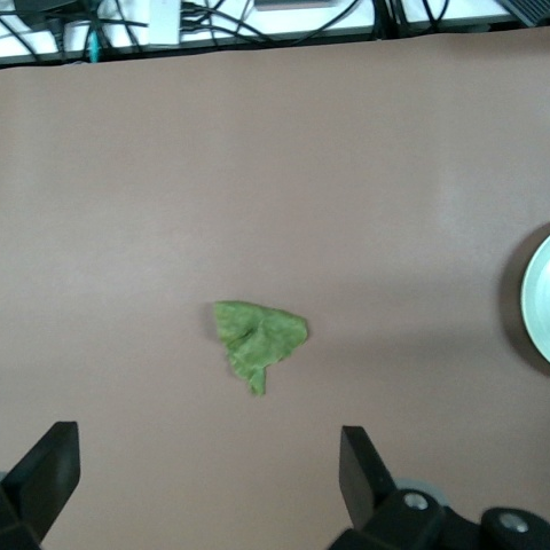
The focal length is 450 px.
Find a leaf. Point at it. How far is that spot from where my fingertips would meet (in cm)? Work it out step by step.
Where the fingertips would meet: at (210, 447), depth ~ 16.4 cm
Leaf: at (259, 335), depth ~ 52.3 cm
Ahead = object depth - fingertip depth = 52.3 - 16.4 = 35.9 cm
Right of the fingertips ~ 3.5 cm
Down from the fingertips ~ 0.3 cm
Total distance = sqrt(ahead**2 + right**2 + down**2) = sqrt(35.9**2 + 3.5**2 + 0.3**2) = 36.1 cm
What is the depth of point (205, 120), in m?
0.539
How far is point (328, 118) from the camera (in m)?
0.532
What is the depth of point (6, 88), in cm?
55.1
